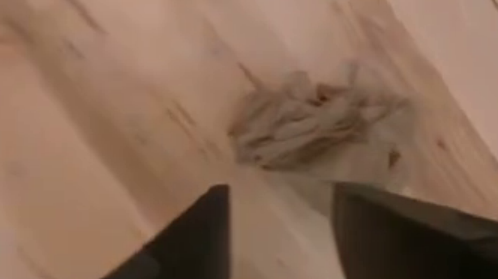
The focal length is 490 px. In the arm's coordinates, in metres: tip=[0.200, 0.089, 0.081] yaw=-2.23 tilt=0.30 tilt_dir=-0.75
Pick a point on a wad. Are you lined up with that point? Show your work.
Wad: pixel (311, 119)
Spot straight below the gripper: (255, 149)
Offset right in the image ~ 0.023 m
Offset up in the image ~ 0.013 m
Image right, in the arm's axes = (cos(yaw), sin(yaw)) = (cos(-2.23), sin(-2.23)) = (-0.612, -0.790)
Image up, in the arm's axes = (-sin(yaw), cos(yaw)) = (0.790, -0.612)
Move = offset right * image right + offset up * image up = 0.023 * (-0.612, -0.790) + 0.013 * (0.790, -0.612) = (-0.004, -0.026) m
New position = tip + move = (0.200, 0.089) + (-0.004, -0.026) = (0.196, 0.063) m
Distance to move = sqrt((-0.004)**2 + (-0.026)**2) = 0.026 m
Lined up (within 0.02 m)? 0.026 >= 0.02, so no
